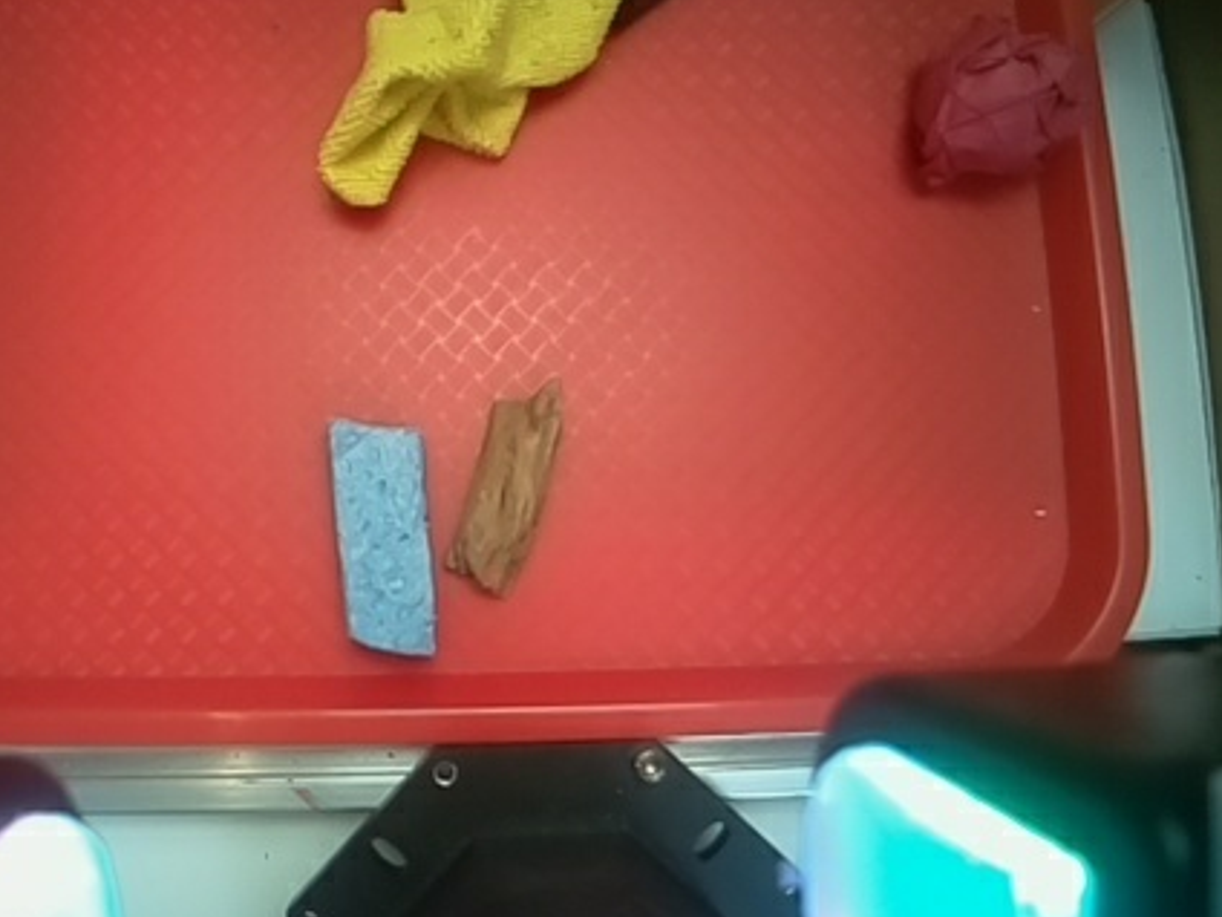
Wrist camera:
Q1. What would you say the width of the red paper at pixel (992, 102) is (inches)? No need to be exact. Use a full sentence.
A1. Measured across, the red paper at pixel (992, 102) comes to 2 in.

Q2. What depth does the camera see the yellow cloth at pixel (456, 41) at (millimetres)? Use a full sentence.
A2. The distance between the lens and the yellow cloth at pixel (456, 41) is 277 mm.

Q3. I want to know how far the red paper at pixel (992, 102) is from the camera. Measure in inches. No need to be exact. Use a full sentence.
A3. The depth of the red paper at pixel (992, 102) is 11 in.

